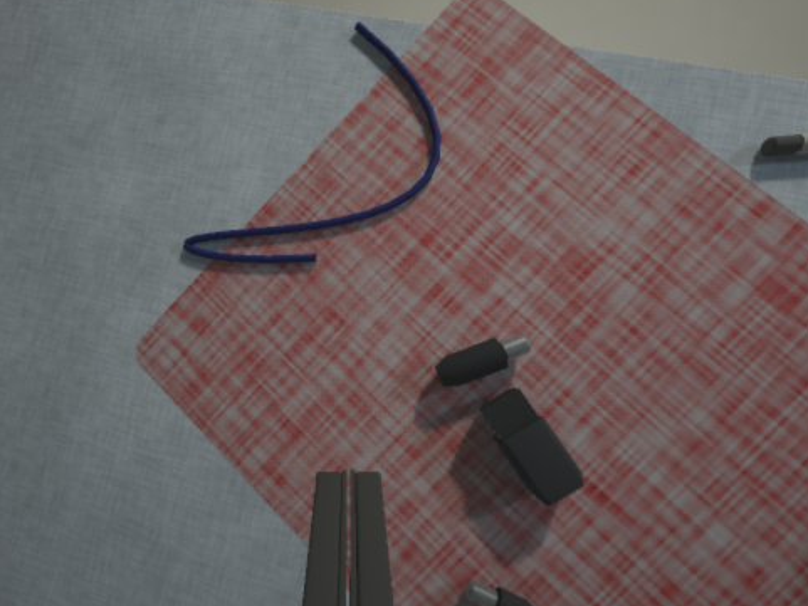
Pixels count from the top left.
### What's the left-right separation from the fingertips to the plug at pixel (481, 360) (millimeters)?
right: 63 mm

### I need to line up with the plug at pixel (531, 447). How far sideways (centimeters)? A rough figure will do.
right: 8 cm

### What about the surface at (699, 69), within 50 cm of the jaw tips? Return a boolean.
true

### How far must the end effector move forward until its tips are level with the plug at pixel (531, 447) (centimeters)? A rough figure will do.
7 cm

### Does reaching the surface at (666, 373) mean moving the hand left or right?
right

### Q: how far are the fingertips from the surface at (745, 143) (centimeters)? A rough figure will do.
26 cm

